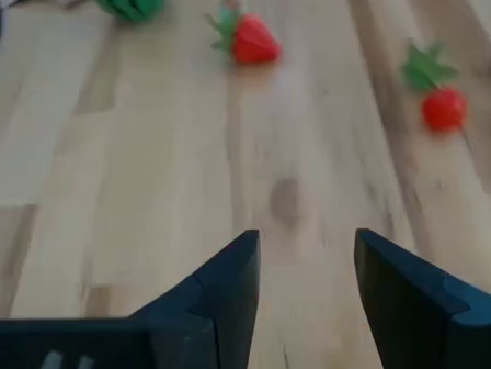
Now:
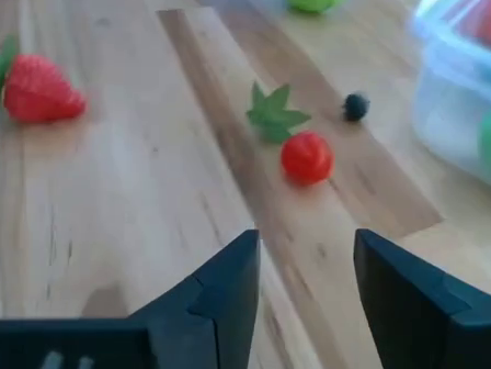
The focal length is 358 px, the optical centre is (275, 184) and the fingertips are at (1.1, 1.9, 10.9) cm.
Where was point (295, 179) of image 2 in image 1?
[430, 126]
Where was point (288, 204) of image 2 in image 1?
[420, 145]
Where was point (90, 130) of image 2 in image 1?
[282, 71]
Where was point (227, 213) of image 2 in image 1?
[372, 147]
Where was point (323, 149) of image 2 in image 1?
[458, 106]
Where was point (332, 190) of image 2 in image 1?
[461, 136]
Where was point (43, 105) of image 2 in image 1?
[256, 52]
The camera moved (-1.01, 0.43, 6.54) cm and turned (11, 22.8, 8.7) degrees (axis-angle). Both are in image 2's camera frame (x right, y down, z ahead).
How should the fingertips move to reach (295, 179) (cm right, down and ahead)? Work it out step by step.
In image 1: (430, 126)
Lens distortion: small, but the shift is too small to rely on once the turn is undone
Depth by eye: about 17.6 cm
Right of the camera = (x - centre x) * depth / focal length = (295 - 275) * 17.6 / 358 = 1.0 cm
Down from the camera = (y - centre y) * depth / focal length = (179 - 184) * 17.6 / 358 = -0.2 cm
From the fingertips = (right, down, depth) - fingertips = (1.0, -0.2, 17.6) - (1.1, 1.9, 10.9) = (-0.1, -2.1, 6.7) cm
Between the fingers? no
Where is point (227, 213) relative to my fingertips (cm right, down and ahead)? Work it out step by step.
In image 1: (372, 147)
Lens distortion: small
Corrected for the turn = (372, 147) rotated by (-11, -22.8, -8.7) degrees = (226, 214)
Parallax in x = 226 - 227 = -1 px, too small to triangulate
Depth by eye: about 16.0 cm
Right of the camera = (x - centre x) * depth / focal length = (227 - 275) * 16.0 / 358 = -2.1 cm
Down from the camera = (y - centre y) * depth / focal length = (213 - 184) * 16.0 / 358 = 1.3 cm
From the fingertips = (right, down, depth) - fingertips = (-2.1, 1.3, 16.0) - (1.1, 1.9, 10.9) = (-3.2, -0.6, 5.1) cm
Between the fingers? no
